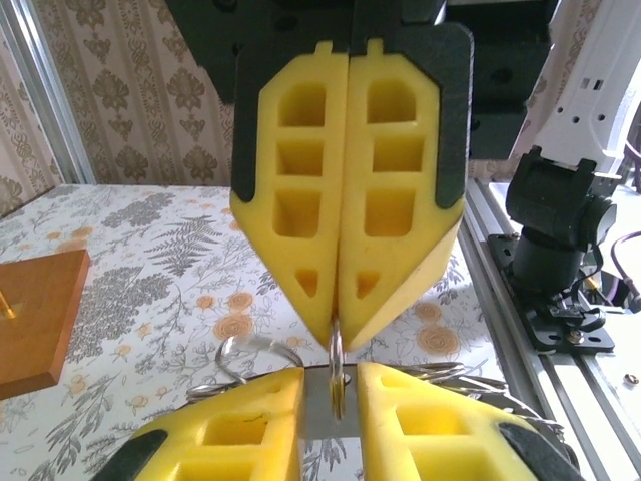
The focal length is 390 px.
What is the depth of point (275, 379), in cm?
8.3
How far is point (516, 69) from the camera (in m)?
0.111
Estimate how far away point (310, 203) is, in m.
0.088
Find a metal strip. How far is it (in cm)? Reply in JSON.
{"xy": [21, 27], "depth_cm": 62.6}
